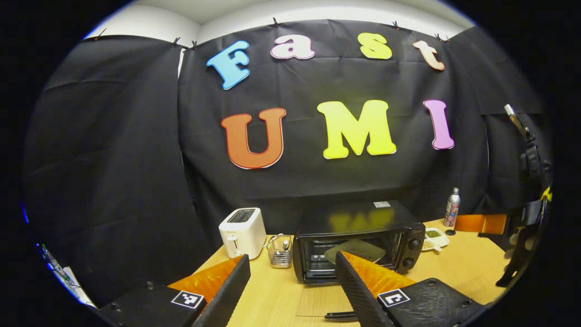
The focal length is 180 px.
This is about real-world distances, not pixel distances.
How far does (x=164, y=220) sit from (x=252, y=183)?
1.461 ft

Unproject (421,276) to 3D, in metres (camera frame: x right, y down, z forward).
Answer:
(0.360, 0.336, 0.292)

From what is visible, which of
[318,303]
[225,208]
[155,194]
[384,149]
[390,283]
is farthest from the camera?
[225,208]

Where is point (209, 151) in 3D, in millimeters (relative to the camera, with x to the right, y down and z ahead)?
(-367, -70, 755)

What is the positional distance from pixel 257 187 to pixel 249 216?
0.196m

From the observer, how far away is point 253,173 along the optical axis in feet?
2.511

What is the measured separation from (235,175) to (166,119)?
454mm

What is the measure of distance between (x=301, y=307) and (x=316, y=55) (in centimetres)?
110.0

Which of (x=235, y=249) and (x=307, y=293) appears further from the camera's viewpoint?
(x=235, y=249)

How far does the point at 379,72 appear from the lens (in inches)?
27.46

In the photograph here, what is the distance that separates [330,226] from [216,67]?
100.4 cm

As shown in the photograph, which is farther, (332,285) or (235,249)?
(235,249)

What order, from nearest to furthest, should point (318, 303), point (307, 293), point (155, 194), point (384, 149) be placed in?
point (318, 303)
point (307, 293)
point (155, 194)
point (384, 149)

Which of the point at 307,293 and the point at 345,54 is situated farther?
the point at 345,54

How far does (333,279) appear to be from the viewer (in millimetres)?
359

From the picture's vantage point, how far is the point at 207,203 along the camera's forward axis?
0.795 meters

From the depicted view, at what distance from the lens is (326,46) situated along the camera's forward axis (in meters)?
0.726

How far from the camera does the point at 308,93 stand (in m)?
0.759

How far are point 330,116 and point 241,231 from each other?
2.026ft

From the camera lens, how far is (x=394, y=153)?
0.689 metres

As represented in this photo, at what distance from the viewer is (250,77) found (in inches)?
30.78

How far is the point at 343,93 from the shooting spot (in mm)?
741

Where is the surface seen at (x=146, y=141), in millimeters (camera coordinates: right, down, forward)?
(-596, -125, 564)
